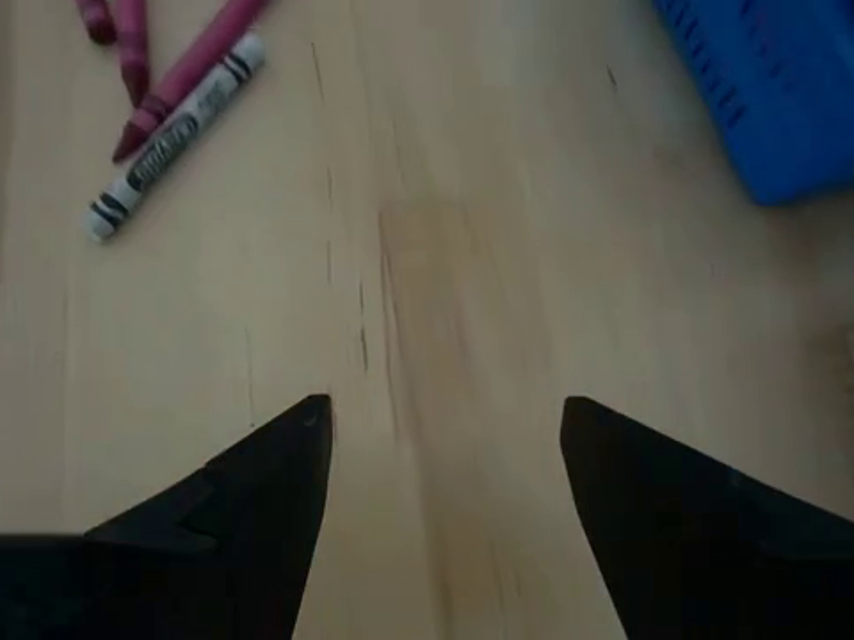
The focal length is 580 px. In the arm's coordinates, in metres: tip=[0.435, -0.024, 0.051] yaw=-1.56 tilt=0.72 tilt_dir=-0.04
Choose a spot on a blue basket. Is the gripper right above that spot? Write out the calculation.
Blue basket: at (781, 56)
Going straight down, the gripper lands at: (429, 463)
Gap right in the picture ≈ 0.094 m
Gap up in the picture ≈ 0.103 m
Picture right, in the arm's axes = (cos(yaw), sin(yaw)) = (cos(-1.56), sin(-1.56)) = (0.011, -1.000)
Picture up, in the arm's axes = (-sin(yaw), cos(yaw)) = (1.000, 0.011)
Move = gap right * picture right + gap up * picture up = 0.094 * (0.011, -1.000) + 0.103 * (1.000, 0.011) = (0.104, -0.093) m
Goal = tip + move = (0.435, -0.024) + (0.104, -0.093) = (0.539, -0.117) m
Distance to move = sqrt(0.104^2 + (-0.093)^2) = 0.140 m
Lined up (within 0.02 m)? 0.140 >= 0.02, so no
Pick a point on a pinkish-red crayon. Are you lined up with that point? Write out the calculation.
Pinkish-red crayon: at (141, 130)
Going straight down, the gripper lands at: (429, 463)
Gap right in the picture ≈ -0.087 m
Gap up in the picture ≈ 0.096 m
Picture right, in the arm's axes = (cos(yaw), sin(yaw)) = (cos(-1.56), sin(-1.56)) = (0.011, -1.000)
Picture up, in the arm's axes = (-sin(yaw), cos(yaw)) = (1.000, 0.011)
Move = gap right * picture right + gap up * picture up = -0.087 * (0.011, -1.000) + 0.096 * (1.000, 0.011) = (0.095, 0.088) m
Goal = tip + move = (0.435, -0.024) + (0.095, 0.088) = (0.530, 0.064) m
Distance to move = sqrt(0.095^2 + 0.088^2) = 0.129 m
Lined up (within 0.02 m)? 0.129 >= 0.02, so no
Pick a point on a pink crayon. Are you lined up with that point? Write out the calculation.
Pink crayon: at (98, 34)
Going straight down, the gripper lands at: (429, 463)
Gap right in the picture ≈ -0.107 m
Gap up in the picture ≈ 0.133 m
Picture right, in the arm's axes = (cos(yaw), sin(yaw)) = (cos(-1.56), sin(-1.56)) = (0.011, -1.000)
Picture up, in the arm's axes = (-sin(yaw), cos(yaw)) = (1.000, 0.011)
Move = gap right * picture right + gap up * picture up = -0.107 * (0.011, -1.000) + 0.133 * (1.000, 0.011) = (0.132, 0.108) m
Goal = tip + move = (0.435, -0.024) + (0.132, 0.108) = (0.567, 0.084) m
Distance to move = sqrt(0.132^2 + 0.108^2) = 0.171 m
Lined up (within 0.02 m)? 0.171 >= 0.02, so no
